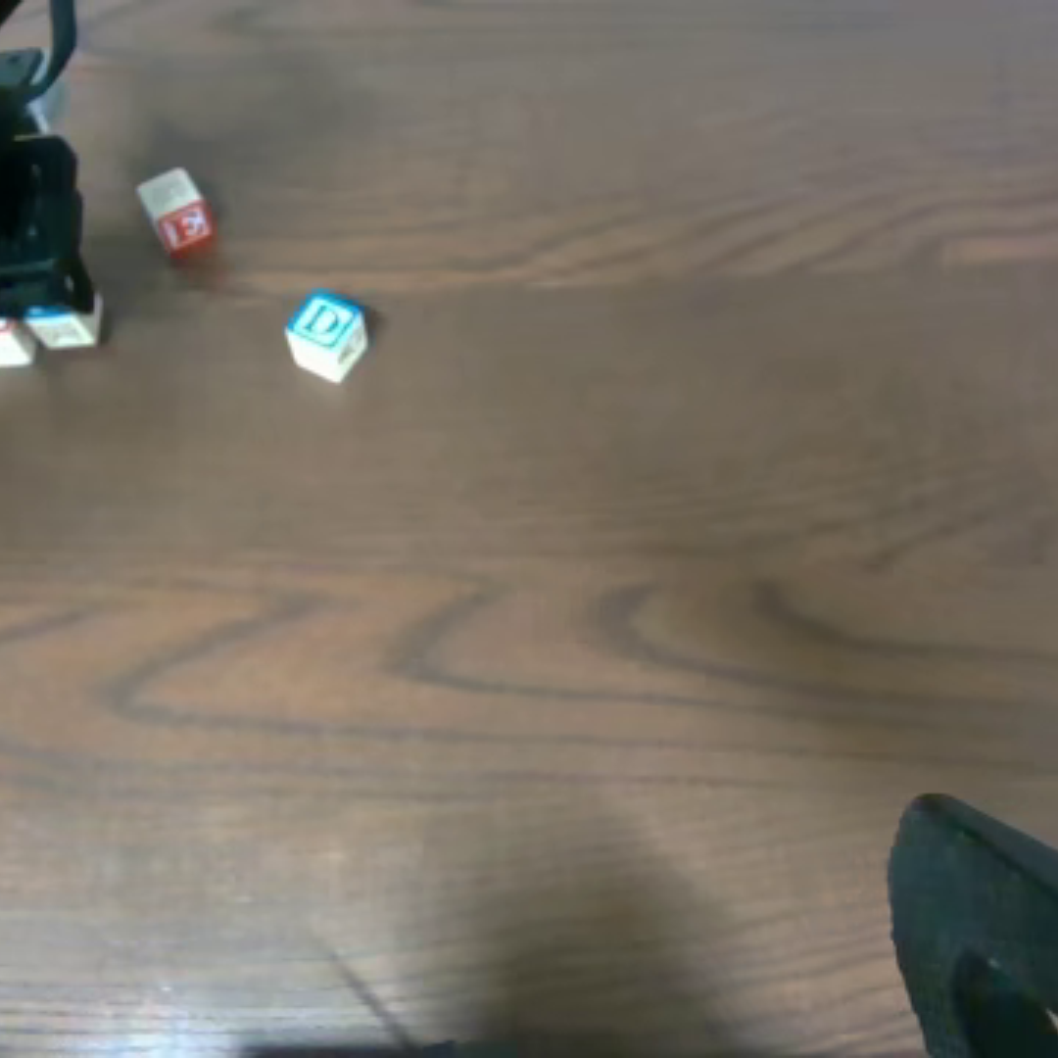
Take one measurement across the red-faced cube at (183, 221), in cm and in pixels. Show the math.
Physical size ≈ 4.4 cm
Edge pixels: (162, 178), (198, 252)
Apparent size = √((198 − 162)² + (252 − 178)²) = 82 px
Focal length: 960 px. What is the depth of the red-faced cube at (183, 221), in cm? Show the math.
Depth = focal length × physical size / apparent size = 960 × 4.4 / 82 = 51.5 cm
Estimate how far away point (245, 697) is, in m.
0.444
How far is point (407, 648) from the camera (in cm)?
44.7
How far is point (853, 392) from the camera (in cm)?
48.5
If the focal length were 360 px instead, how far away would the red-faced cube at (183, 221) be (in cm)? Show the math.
Depth = focal length × physical size / apparent size = 360 × 4.4 / 82 = 19.3 cm
